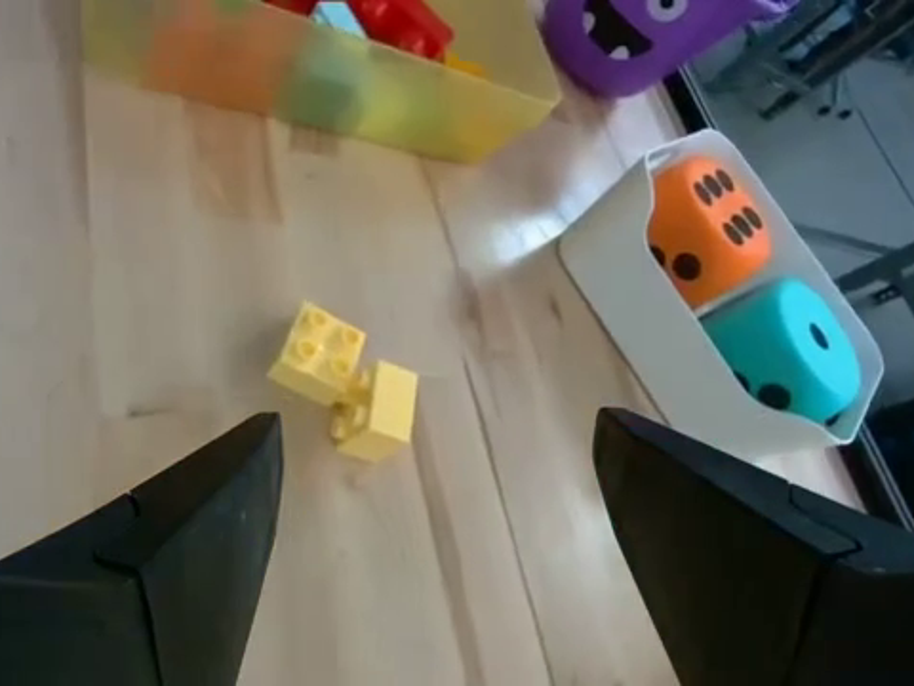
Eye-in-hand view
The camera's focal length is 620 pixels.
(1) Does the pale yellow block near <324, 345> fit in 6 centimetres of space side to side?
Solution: Yes.
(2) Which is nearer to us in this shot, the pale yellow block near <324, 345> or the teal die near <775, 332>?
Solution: Should be the pale yellow block.
